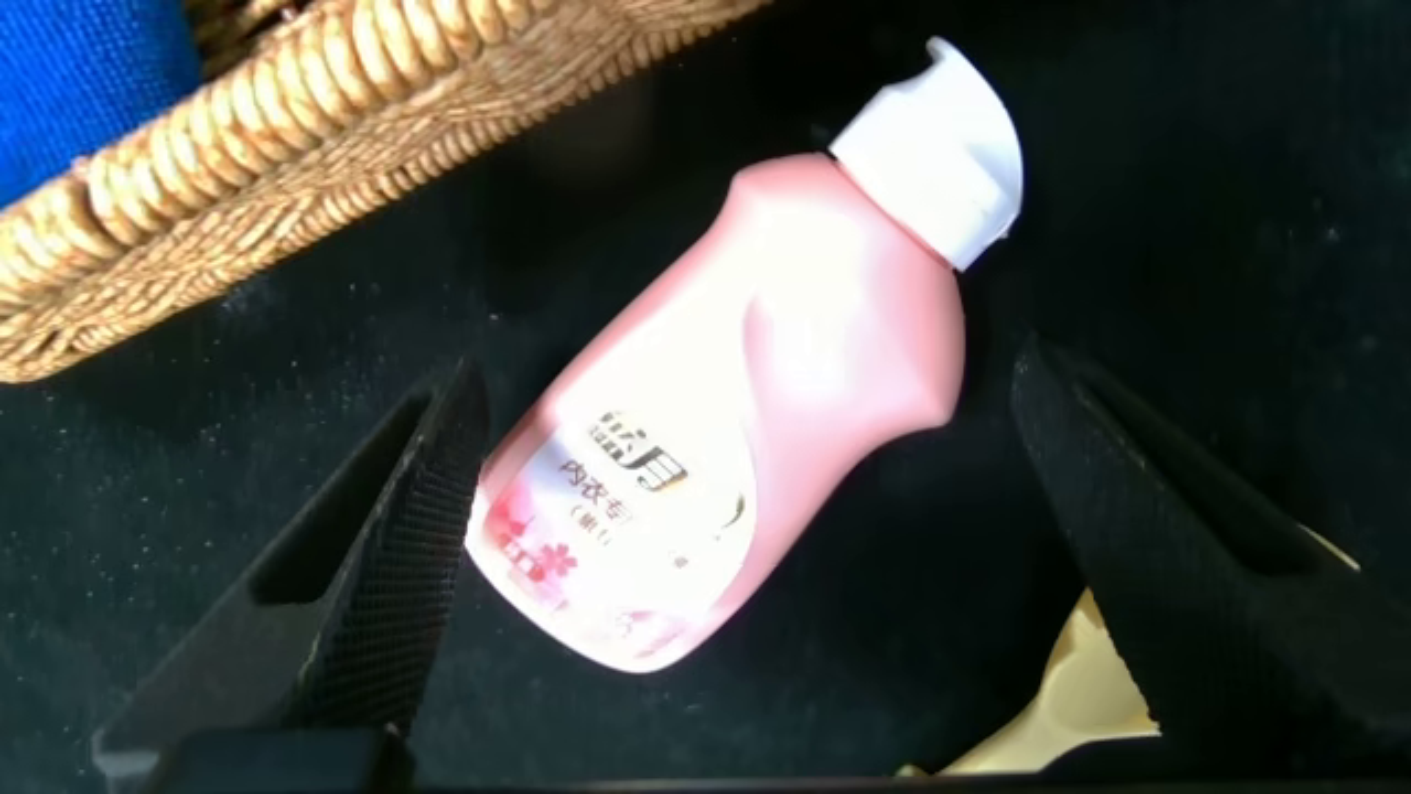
> For a 8 centimeters opening, is the pink bottle narrow enough?
yes
> So how long's the pink bottle?
11.1 centimeters
> what depth is the pink bottle at
10.9 centimeters
